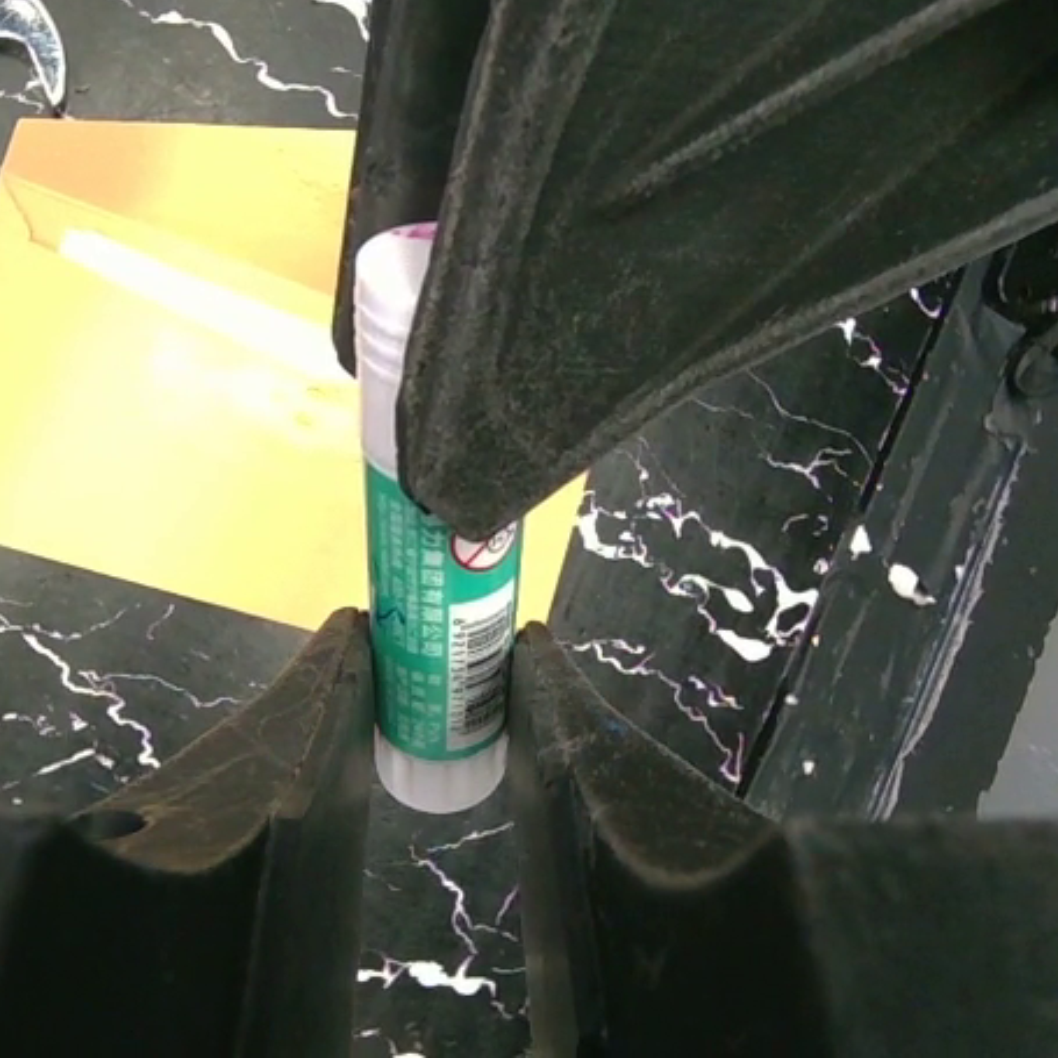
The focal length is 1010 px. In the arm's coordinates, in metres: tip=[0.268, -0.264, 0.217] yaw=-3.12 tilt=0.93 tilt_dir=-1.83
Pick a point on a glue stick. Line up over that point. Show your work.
Glue stick: pixel (442, 575)
Spot straight below the gripper: (440, 629)
Error right in the picture ≈ -0.011 m
Error up in the picture ≈ 0.010 m
Picture right, in the arm's axes = (cos(yaw), sin(yaw)) = (cos(-3.12), sin(-3.12)) = (-1.000, -0.022)
Picture up, in the arm's axes = (-sin(yaw), cos(yaw)) = (0.022, -1.000)
Move = error right · picture right + error up · picture up = -0.011 · (-1.000, -0.022) + 0.010 · (0.022, -1.000) = (0.011, -0.010) m
Goal = tip + move = (0.268, -0.264) + (0.011, -0.010) = (0.279, -0.274) m
Distance to move = √(0.011² + (-0.010)²) = 0.015 m
Lined up before the move (within 0.02 m)? 0.015 < 0.02, so yes
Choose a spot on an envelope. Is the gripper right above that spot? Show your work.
Envelope: pixel (136, 417)
Spot straight below the gripper: (440, 629)
Error right in the picture ≈ -0.033 m
Error up in the picture ≈ 0.048 m
Picture right, in the arm's axes = (cos(yaw), sin(yaw)) = (cos(-3.12), sin(-3.12)) = (-1.000, -0.022)
Picture up, in the arm's axes = (-sin(yaw), cos(yaw)) = (0.022, -1.000)
Move = error right · picture right + error up · picture up = -0.033 · (-1.000, -0.022) + 0.048 · (0.022, -1.000) = (0.034, -0.047) m
Goal = tip + move = (0.268, -0.264) + (0.034, -0.047) = (0.302, -0.311) m
Distance to move = √(0.034² + (-0.047)²) = 0.058 m
Lined up (within 0.02 m)? 0.058 ≥ 0.02, so no
